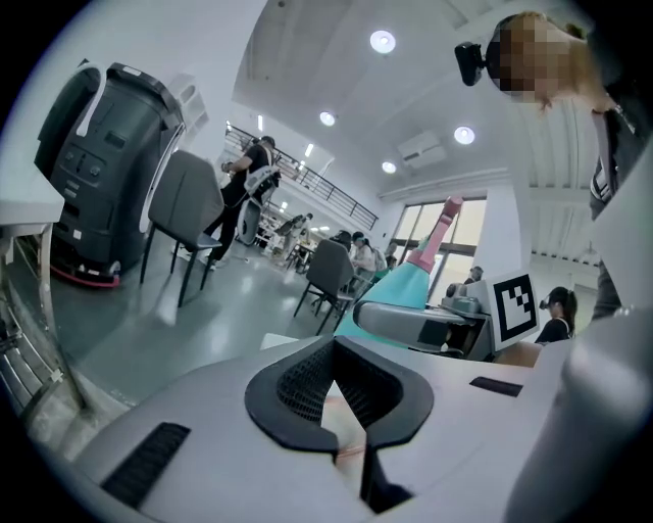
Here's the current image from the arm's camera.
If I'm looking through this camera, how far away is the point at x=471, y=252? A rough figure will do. It's 3.30 metres away.
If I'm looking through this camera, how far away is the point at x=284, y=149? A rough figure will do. It's 5.34 metres away.
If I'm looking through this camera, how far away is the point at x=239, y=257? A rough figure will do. It's 2.51 metres away.
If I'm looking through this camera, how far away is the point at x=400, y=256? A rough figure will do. It's 5.50 metres away.
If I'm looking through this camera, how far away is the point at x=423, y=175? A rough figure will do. It's 4.99 metres away.
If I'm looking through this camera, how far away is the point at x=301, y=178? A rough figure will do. It's 5.83 metres away.
